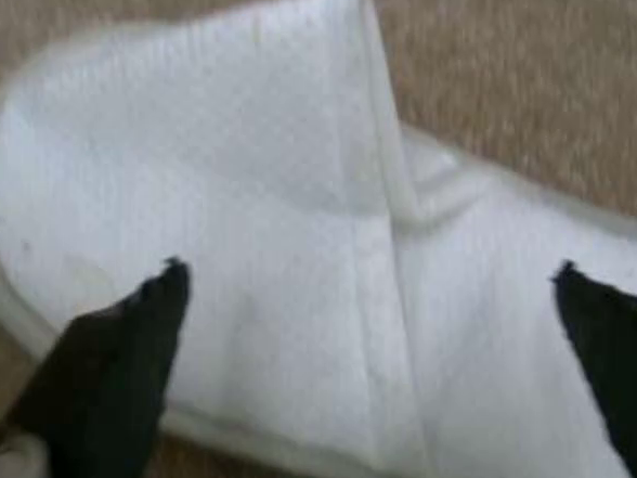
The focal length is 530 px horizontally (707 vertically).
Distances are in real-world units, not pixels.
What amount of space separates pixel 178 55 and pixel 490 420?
0.383 ft

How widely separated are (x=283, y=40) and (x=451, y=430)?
9.3 cm

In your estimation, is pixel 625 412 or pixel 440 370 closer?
pixel 625 412

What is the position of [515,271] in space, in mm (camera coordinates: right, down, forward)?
(60, 8, 160)

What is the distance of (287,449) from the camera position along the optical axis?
0.503ft

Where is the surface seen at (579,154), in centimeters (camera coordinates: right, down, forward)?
(10.1, -2.4, 20.3)

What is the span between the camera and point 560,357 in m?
0.148

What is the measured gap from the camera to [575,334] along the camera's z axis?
4.66 inches

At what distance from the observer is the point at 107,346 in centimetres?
9.3

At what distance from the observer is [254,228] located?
159 millimetres

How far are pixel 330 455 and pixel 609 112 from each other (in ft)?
0.506

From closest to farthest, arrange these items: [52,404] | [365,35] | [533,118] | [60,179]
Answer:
[52,404] < [365,35] < [60,179] < [533,118]

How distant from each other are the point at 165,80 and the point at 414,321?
0.292ft

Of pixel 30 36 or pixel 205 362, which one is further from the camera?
pixel 30 36

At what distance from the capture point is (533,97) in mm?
216

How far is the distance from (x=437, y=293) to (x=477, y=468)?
4.0 cm

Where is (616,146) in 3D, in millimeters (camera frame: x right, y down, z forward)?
(117, -27, 204)

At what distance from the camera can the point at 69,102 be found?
16.5cm

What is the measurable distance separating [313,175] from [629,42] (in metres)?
0.160

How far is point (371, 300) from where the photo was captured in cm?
15.3

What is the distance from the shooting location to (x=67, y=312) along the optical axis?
0.515 feet

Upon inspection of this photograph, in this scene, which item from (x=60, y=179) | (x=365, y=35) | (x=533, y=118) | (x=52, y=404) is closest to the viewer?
(x=52, y=404)
